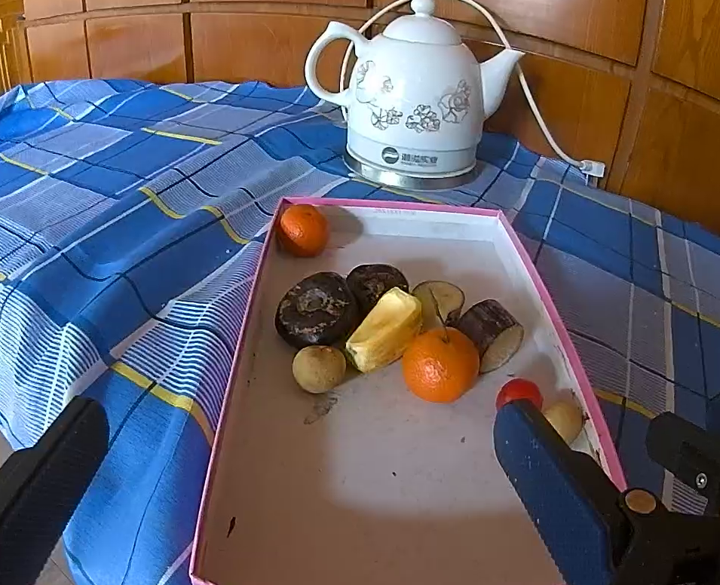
Distance, the white flowered electric kettle at (414, 100) to the spot at pixel (447, 406)? Use a full sentence.
The white flowered electric kettle at (414, 100) and the spot at pixel (447, 406) sit about 29.5 centimetres from each other.

Which one is less deep in the scene, the spot at pixel (447, 406) or the white flowered electric kettle at (414, 100)? Use a full sentence.
Comparing the spot at pixel (447, 406) and the white flowered electric kettle at (414, 100), the smaller distance from the camera belongs to the spot at pixel (447, 406).

What's the distance to the spot at pixel (153, 33) from the camera position? Use a full sentence.
Relative to the camera, the spot at pixel (153, 33) sits at a depth of 76.5 centimetres.

Going by depth from the camera, is the spot at pixel (278, 570) the nearer one relative to the spot at pixel (249, 176)? (Y/N)
Y.

Determine the distance from the spot at pixel (278, 570) to the spot at pixel (249, 176). Use a full sentence.
The spot at pixel (249, 176) lies at a distance from the spot at pixel (278, 570) of about 37.3 centimetres.

